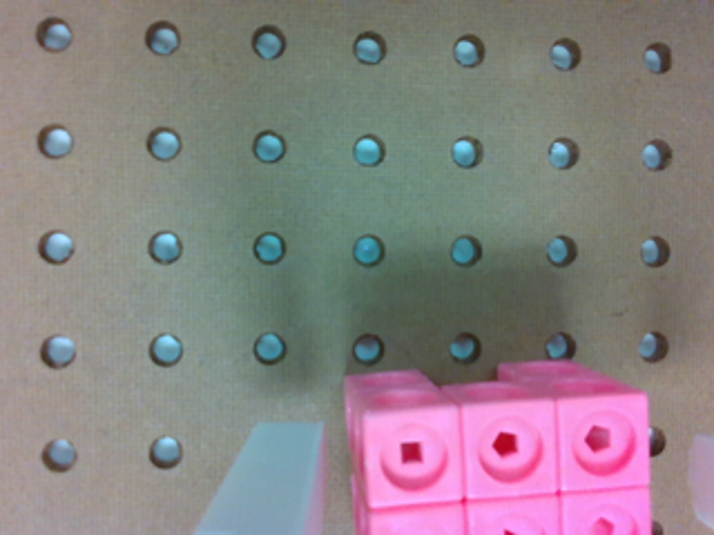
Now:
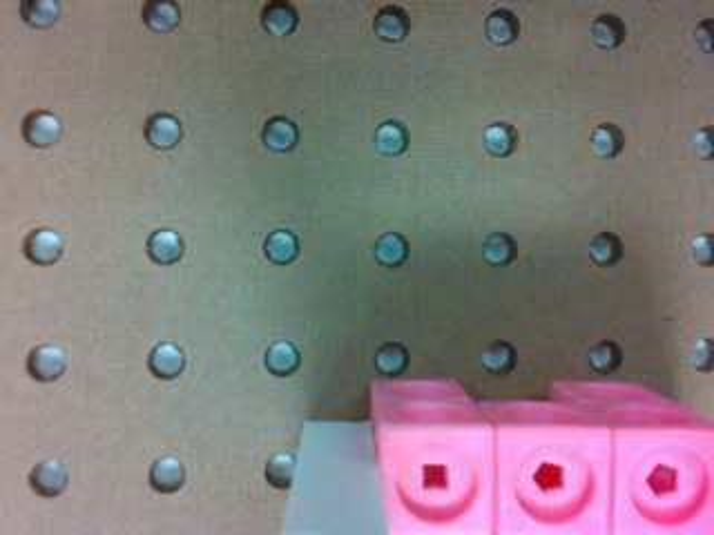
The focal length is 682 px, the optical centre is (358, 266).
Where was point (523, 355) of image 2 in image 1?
[486, 346]
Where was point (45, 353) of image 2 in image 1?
[57, 342]
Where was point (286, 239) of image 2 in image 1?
[274, 241]
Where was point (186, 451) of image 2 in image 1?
[183, 431]
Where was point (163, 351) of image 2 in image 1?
[163, 341]
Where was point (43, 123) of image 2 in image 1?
[57, 137]
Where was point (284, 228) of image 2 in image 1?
[272, 231]
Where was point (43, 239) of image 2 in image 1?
[56, 241]
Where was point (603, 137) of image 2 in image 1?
[560, 150]
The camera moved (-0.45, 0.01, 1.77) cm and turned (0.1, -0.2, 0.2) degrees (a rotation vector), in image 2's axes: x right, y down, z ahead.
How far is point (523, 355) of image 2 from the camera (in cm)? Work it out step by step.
In image 1: (486, 346)
Lens distortion: small
Corrected for the turn = (486, 346) rotated by (-0.1, 0.2, -0.2) degrees = (489, 347)
Shift in x = 489 − 523 = -34 px
Pixels from centre = 489 − 358 = 131 px
Depth = (focal length × move right − pixels from centre × move ahead) ÷ shift = (682 × (-0.45) − 131 × 1.77) ÷ (-34) = (-306.9 − 231.87) ÷ (-34) = -538.77 ÷ (-34) = 15.8 cm
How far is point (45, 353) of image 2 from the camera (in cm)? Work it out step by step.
In image 1: (57, 342)
Lens distortion: small
Corrected for the turn = (57, 342) rotated by (-0.1, 0.2, -0.2) degrees = (60, 344)
Shift in x = 60 − 45 = 15 px
Pixels from centre = 60 − 358 = -298 px
Depth = (focal length × move right − pixels from centre × move ahead) ÷ shift = (682 × (-0.45) − (-298) × 1.77) ÷ 15 = (-306.9 − (-527.46)) ÷ 15 = 220.56 ÷ 15 = 14.7 cm
